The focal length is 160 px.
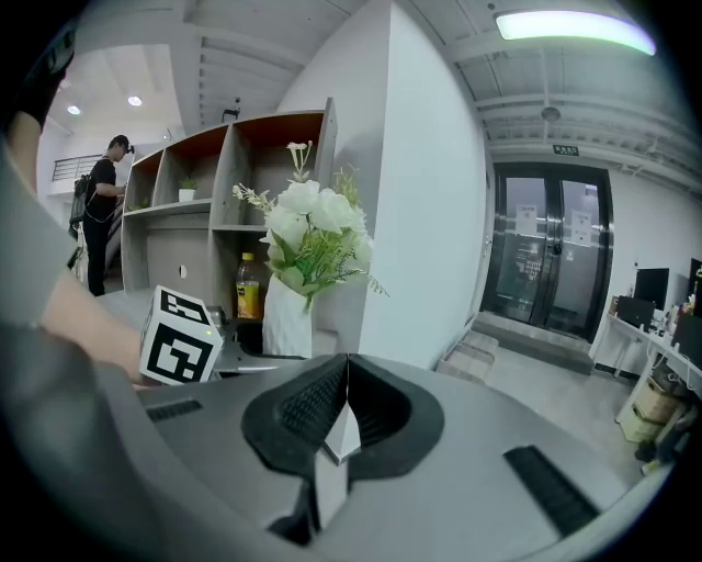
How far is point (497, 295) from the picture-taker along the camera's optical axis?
1981 millimetres

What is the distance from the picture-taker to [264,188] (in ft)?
1.40

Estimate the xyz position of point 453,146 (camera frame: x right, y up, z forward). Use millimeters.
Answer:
(489, 628, 599)

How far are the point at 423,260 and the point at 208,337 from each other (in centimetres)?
58.0

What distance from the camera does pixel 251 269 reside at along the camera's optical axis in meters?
0.41

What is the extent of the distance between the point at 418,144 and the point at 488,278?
2493mm

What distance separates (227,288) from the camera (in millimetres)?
398

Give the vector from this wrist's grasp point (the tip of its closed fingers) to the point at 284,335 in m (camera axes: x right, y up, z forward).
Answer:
(-0.076, -0.019, 0.085)

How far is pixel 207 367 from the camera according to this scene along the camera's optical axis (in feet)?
0.36

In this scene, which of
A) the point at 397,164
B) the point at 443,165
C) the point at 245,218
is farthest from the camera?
the point at 443,165

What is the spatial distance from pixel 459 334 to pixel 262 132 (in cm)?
173.1

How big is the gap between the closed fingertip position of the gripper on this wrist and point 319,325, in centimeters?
40.4

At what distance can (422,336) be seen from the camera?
0.69 meters

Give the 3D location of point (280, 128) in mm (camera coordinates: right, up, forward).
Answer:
(-183, 379, 320)

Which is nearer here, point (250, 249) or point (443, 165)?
point (250, 249)

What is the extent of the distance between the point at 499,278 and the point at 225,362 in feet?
9.55

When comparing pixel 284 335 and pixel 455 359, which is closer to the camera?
pixel 284 335

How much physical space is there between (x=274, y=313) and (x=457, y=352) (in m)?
1.20

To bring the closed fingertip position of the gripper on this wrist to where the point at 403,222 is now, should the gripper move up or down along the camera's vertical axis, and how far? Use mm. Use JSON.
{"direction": "up", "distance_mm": 202}

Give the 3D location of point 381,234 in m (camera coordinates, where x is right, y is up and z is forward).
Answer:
(0.070, 0.102, 0.383)

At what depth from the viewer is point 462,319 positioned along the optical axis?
3.921 feet

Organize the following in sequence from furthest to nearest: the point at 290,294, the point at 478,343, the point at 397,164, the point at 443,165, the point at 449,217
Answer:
1. the point at 478,343
2. the point at 449,217
3. the point at 443,165
4. the point at 397,164
5. the point at 290,294

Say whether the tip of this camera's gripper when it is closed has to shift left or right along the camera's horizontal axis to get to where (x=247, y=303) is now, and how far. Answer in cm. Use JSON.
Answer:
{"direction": "left", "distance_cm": 27.3}

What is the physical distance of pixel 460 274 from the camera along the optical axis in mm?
889

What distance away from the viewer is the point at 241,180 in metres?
0.38

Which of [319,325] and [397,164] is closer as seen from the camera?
[397,164]

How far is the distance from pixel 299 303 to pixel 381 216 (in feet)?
0.93
